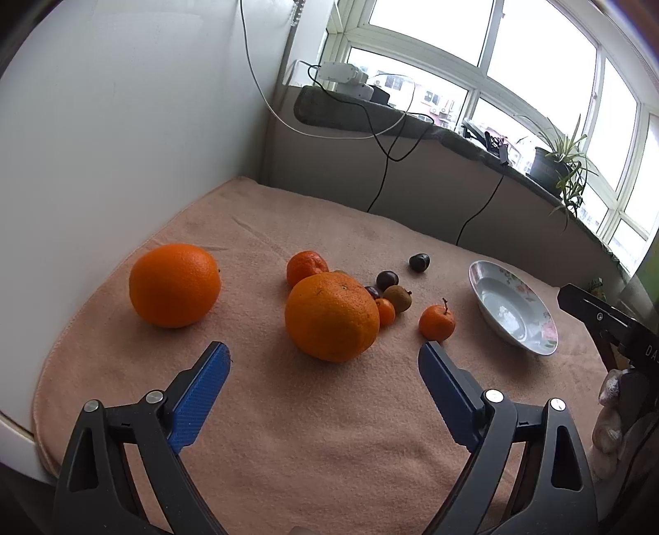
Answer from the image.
the peach-pink cloth near [330, 432] depth (from camera): 14 cm
farther from lens, the spot at [255, 68] or the large orange near [332, 317]: The spot at [255, 68]
dist the peach-pink cloth near [330, 432] to the large orange near [332, 317]: 8 cm
the spot at [277, 313] or the spot at [300, 404] in front: The spot at [300, 404]
Distance (the spot at [300, 404], the spot at [393, 384]): 8 cm
spatial distance the spot at [143, 257] to the spot at [277, 313]: 12 cm
the spot at [328, 112] depth from viewpoint: 45 cm
the spot at [413, 124] camera range: 44 cm
